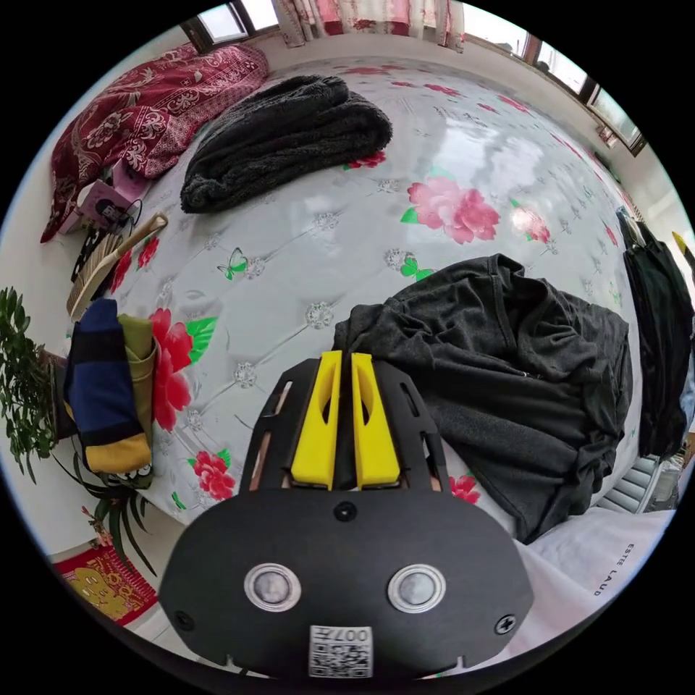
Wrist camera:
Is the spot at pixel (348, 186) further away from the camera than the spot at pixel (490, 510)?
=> yes
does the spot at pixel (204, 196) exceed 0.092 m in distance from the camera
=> yes
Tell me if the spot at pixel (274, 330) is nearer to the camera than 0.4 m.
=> yes
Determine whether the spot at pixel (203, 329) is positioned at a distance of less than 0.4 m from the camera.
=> yes
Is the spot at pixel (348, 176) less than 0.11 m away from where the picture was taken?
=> no
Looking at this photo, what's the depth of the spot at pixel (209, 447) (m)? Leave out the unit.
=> 0.25
